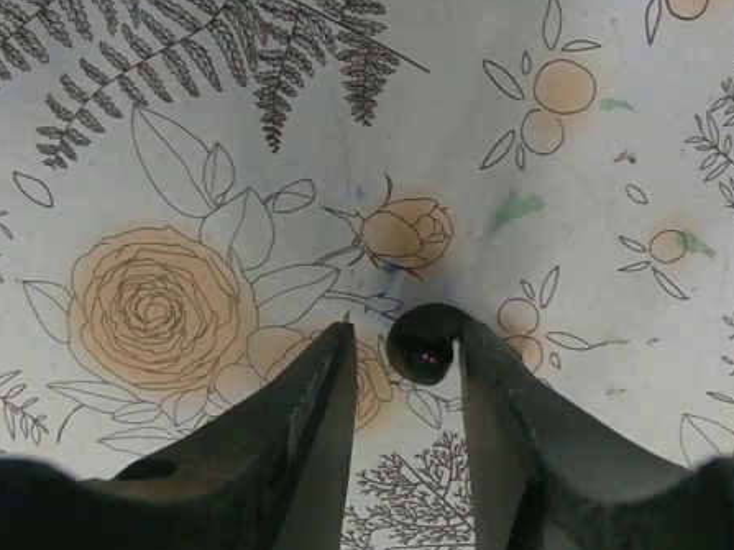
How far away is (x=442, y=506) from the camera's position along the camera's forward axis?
17.7 centimetres

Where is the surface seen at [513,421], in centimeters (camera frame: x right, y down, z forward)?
(1.9, 1.9, 9.1)

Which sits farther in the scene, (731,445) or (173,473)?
(731,445)

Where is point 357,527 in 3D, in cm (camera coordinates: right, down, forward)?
(-0.2, 6.3, 17.9)

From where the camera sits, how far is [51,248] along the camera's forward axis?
0.153 metres

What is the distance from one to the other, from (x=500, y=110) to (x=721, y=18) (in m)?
0.048

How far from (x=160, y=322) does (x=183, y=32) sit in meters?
0.062

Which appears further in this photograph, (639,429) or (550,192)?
(639,429)

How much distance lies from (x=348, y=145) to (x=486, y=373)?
0.058 metres

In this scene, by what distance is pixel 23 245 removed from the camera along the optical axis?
152 mm

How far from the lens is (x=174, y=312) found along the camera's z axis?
0.158m

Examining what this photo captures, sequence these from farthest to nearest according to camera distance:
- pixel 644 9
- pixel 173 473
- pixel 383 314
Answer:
pixel 383 314 → pixel 644 9 → pixel 173 473

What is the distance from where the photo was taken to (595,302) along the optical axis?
0.157 meters

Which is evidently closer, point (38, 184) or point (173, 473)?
point (173, 473)

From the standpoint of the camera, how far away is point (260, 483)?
2.86 inches

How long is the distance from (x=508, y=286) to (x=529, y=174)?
25mm

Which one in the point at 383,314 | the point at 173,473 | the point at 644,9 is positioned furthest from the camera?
the point at 383,314

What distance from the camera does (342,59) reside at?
5.47 inches

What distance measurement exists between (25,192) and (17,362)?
0.128 feet

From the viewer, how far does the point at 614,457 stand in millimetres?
78

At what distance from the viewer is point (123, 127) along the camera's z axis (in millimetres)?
144

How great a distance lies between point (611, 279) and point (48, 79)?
124 mm

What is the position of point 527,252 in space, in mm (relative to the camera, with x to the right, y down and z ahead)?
(35, -5, 153)
